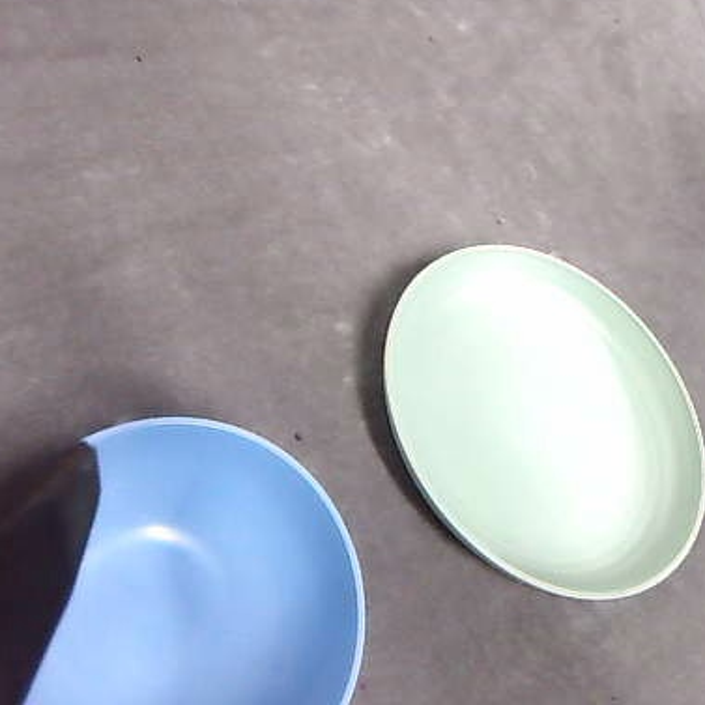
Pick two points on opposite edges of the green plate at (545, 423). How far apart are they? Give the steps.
Physical size: about 19.6 cm
Opposite edges: (407, 286), (681, 559)
Size in the image = sqrt((681 - 407)^2 + (559 - 286)^2) = 387 px
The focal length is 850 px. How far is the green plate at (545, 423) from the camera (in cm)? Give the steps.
Distance = focal length * physical size / size in the image = 850 * 19.6 / 387 = 43.0 cm
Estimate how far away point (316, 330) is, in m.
0.440
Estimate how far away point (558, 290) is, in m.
0.521
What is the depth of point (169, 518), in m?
0.348
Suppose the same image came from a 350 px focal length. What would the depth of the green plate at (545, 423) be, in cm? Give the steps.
Distance = focal length * physical size / size in the image = 350 * 19.6 / 387 = 17.7 cm
